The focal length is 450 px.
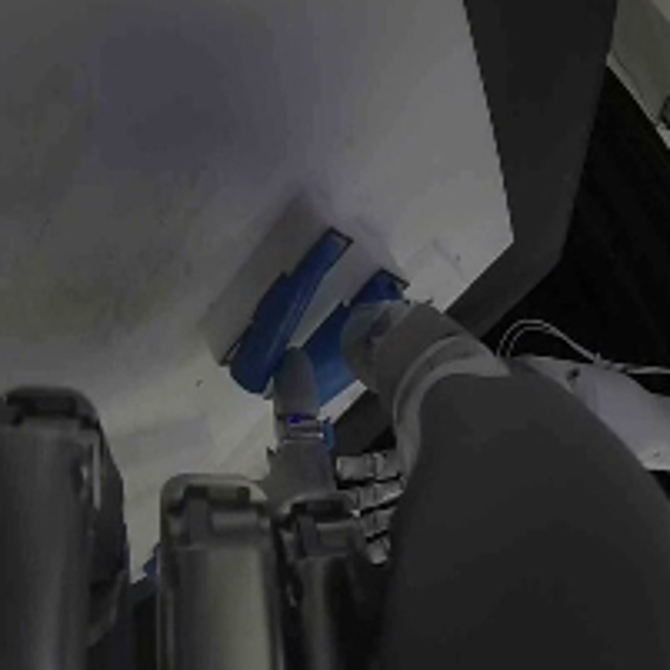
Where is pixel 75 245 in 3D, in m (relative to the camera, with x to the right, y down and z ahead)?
(-0.059, -0.018, 0.093)

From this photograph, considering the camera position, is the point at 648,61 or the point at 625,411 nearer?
the point at 625,411

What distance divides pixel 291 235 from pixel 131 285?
0.167 feet

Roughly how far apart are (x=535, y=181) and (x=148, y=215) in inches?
10.73

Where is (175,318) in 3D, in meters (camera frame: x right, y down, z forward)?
(-0.052, -0.005, 0.142)

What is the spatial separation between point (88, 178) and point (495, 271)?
0.40 m

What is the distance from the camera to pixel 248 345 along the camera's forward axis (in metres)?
0.15

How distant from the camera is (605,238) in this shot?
1.18 metres

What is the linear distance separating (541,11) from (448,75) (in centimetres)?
4.6

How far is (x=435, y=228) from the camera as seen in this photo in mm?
232

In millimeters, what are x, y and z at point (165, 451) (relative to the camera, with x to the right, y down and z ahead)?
(-78, 40, 194)

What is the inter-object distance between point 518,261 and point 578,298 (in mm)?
905

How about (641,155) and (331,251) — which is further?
(641,155)

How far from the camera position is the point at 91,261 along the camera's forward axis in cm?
10.0

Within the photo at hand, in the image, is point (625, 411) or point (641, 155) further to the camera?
point (641, 155)

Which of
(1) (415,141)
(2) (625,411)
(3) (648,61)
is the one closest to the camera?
(1) (415,141)

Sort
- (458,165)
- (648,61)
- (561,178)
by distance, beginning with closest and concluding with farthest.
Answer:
(458,165)
(561,178)
(648,61)

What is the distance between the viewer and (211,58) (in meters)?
0.09

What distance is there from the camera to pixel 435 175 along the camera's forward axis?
0.619ft

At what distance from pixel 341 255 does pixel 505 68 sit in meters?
0.09

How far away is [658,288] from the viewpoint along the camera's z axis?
1.10m

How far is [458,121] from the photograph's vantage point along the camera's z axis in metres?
0.17

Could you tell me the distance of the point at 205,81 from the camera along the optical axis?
3.49 inches
